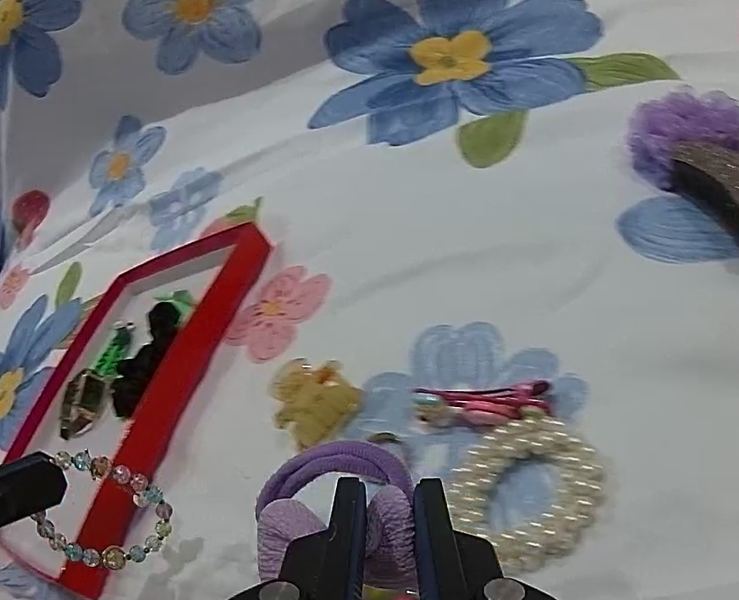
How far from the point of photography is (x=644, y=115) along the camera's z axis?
27.2cm

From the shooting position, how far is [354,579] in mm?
81

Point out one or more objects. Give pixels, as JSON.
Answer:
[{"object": "purple hair tie", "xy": [327, 457]}, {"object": "bead bracelet", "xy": [111, 511]}, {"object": "pearl bracelet", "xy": [529, 491]}]

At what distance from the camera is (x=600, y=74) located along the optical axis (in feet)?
1.170

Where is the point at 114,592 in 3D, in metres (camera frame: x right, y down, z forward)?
(-0.140, 0.154, 0.225)

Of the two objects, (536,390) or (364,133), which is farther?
(364,133)

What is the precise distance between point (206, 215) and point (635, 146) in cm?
39.2

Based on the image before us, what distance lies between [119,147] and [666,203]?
0.629m

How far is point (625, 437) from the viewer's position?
0.174 meters

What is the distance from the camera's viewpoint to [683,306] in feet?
0.650

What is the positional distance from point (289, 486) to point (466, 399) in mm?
95

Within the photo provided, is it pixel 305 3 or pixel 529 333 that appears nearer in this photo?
pixel 529 333

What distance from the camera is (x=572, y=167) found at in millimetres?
300

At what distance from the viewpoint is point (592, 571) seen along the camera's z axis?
0.144 metres

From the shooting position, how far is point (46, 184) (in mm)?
676

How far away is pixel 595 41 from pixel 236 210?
354mm

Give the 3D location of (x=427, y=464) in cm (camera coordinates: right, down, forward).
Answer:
(2.4, 6.8, 20.9)

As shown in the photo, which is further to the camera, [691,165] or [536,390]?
[691,165]
